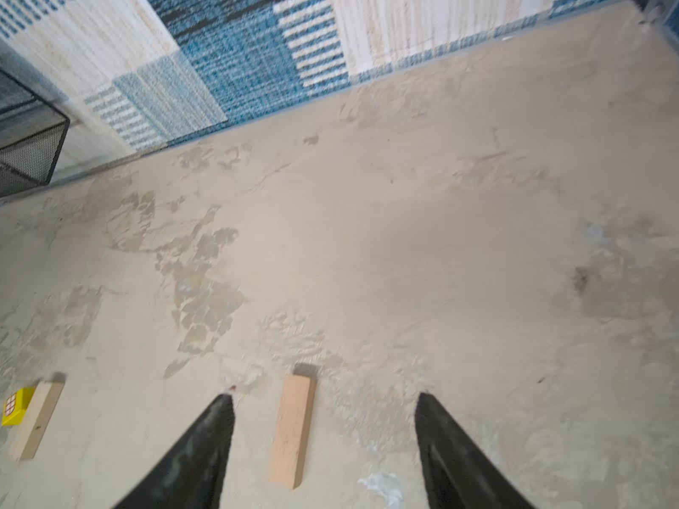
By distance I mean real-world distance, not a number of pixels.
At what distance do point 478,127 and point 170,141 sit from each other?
0.492 metres

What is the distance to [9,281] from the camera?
459mm

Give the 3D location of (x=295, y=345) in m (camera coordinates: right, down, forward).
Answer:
(-0.043, 0.083, 0.278)

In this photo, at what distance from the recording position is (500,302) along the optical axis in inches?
9.64

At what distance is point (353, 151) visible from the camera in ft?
1.161

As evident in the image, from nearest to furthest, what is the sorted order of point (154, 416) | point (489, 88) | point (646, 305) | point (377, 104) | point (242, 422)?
point (646, 305) < point (242, 422) < point (154, 416) < point (489, 88) < point (377, 104)

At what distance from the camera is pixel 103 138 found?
0.487 metres

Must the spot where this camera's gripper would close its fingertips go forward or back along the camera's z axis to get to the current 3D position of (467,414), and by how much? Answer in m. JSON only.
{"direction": "forward", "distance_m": 0.127}

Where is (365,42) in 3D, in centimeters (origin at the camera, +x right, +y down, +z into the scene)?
(3.3, -26.7, 38.4)

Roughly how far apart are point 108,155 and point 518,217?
66.4 centimetres

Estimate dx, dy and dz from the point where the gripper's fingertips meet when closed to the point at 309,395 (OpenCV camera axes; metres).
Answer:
(-0.020, 0.064, 0.153)

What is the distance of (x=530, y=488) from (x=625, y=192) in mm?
230

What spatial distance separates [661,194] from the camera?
0.803ft

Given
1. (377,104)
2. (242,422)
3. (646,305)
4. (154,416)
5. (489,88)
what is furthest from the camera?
(377,104)

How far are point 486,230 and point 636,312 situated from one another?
11.2cm

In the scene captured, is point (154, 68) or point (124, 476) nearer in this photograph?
point (124, 476)

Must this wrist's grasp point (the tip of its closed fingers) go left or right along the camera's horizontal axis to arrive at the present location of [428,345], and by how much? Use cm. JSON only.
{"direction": "right", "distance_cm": 8.0}

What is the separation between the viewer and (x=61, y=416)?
0.322 m

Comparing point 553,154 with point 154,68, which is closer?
point 553,154

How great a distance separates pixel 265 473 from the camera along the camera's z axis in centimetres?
24.2

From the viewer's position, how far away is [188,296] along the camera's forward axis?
1.108 ft

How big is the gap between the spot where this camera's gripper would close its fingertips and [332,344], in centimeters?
17.7

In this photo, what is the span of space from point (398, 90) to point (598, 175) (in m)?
0.229

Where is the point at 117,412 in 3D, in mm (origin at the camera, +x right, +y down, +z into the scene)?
(-243, 162, 303)

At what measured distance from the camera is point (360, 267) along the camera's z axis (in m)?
0.291

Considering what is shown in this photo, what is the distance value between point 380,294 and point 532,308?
0.396ft

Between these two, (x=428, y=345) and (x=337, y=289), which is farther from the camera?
(x=337, y=289)
